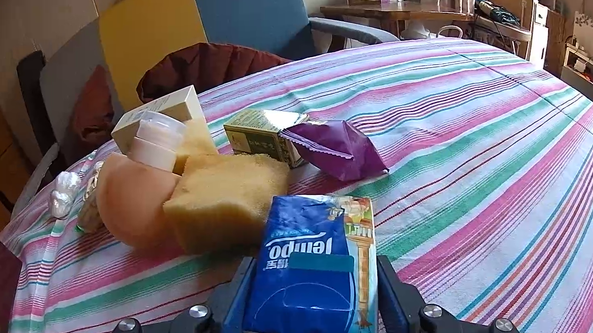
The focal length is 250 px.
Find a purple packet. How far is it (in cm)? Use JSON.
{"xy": [332, 146], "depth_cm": 14.4}
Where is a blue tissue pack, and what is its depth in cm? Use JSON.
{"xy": [314, 285], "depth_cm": 9.5}
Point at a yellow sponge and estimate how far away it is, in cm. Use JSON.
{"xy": [218, 207], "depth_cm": 12.8}
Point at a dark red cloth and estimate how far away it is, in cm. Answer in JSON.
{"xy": [207, 66], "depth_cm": 45.2}
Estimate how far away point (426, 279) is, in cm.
11.3
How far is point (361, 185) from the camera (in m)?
0.167
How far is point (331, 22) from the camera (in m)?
0.698
